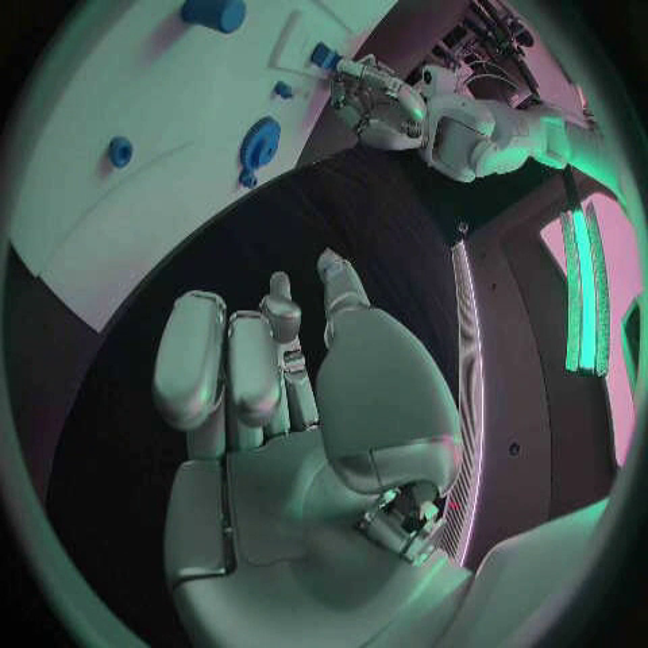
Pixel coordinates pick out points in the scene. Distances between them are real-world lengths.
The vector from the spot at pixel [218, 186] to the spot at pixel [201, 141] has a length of 6.7 centimetres.
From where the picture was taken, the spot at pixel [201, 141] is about 10.5 centimetres away.
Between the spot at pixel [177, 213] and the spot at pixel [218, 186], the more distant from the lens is the spot at pixel [218, 186].
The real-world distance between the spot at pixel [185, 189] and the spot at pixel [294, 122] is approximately 17.3 centimetres.
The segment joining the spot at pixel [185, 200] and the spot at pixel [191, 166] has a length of 3.2 centimetres.
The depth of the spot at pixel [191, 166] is 11.5 centimetres.
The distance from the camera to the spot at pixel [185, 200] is 13.7 centimetres.
